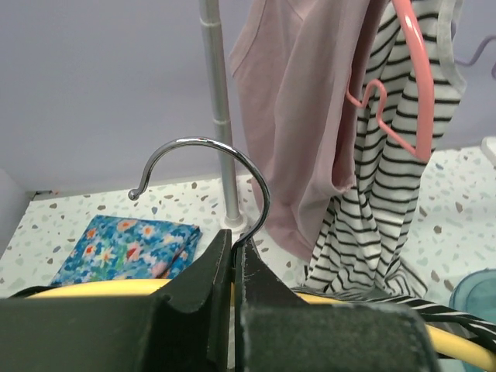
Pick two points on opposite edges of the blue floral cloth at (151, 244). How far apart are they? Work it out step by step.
Actual span ≈ 22.2 cm
Opposite edges: (73, 250), (197, 242)
Apparent span = √((197 - 73)² + (250 - 242)²) = 124 px
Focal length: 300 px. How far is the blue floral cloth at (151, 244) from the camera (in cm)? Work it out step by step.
Distance = focal length · actual span / apparent span = 300 · 22.2 / 124 = 53.7 cm
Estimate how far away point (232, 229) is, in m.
0.568
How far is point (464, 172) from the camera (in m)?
0.662
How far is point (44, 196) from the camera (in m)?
0.712
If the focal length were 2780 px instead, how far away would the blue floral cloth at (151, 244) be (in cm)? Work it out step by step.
Distance = focal length · actual span / apparent span = 2780 · 22.2 / 124 = 497.7 cm
